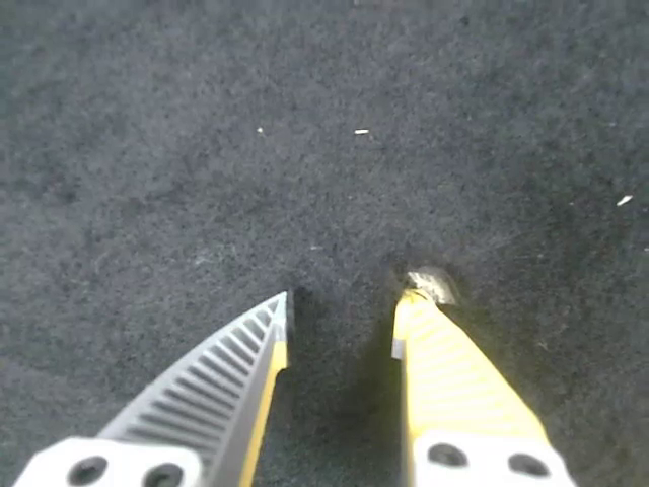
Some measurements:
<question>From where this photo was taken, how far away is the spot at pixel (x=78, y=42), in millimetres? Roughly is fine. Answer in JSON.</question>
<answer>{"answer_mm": 105}</answer>
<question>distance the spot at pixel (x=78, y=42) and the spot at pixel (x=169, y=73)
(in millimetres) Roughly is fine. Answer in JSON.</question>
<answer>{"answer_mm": 21}</answer>
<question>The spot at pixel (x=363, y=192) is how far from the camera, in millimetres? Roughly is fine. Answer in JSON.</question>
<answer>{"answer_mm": 114}</answer>
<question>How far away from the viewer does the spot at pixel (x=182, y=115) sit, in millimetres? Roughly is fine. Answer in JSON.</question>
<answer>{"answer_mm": 109}</answer>
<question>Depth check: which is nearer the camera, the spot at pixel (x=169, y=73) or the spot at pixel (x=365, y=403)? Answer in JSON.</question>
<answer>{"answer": "spot at pixel (x=169, y=73)"}</answer>
